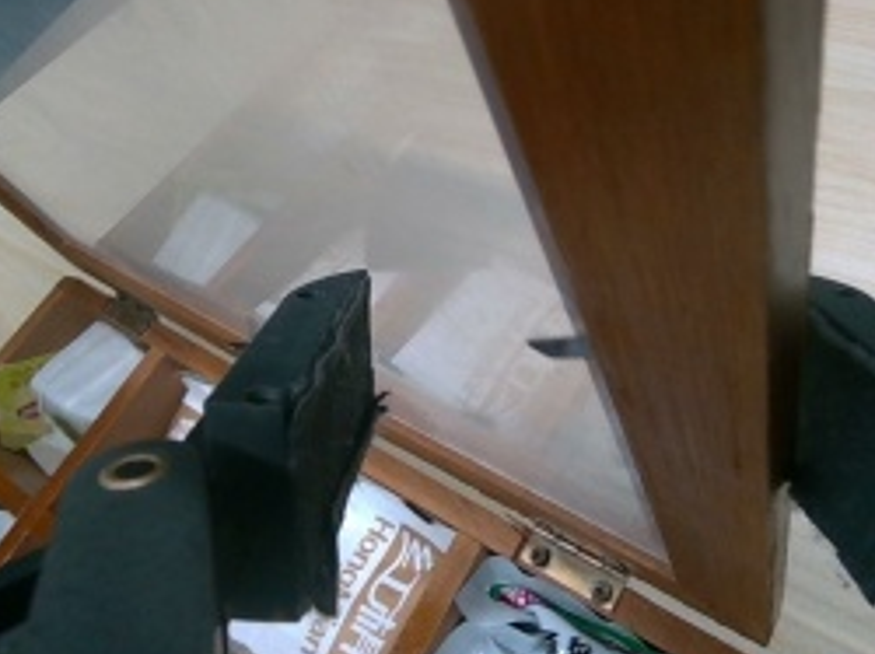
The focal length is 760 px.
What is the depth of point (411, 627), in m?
0.17
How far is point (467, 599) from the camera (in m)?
0.18
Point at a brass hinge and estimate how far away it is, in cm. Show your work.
Pixel: (568, 564)
Edges: (524, 542), (620, 593)
Size in pixels = sqrt((620 - 524)^2 + (593 - 542)^2) = 109 px
Real size ≈ 2.4 cm
Depth = focal length * real size / size in pixels = 760 * 2.4 / 109 = 16.7 cm
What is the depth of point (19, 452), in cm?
26.8
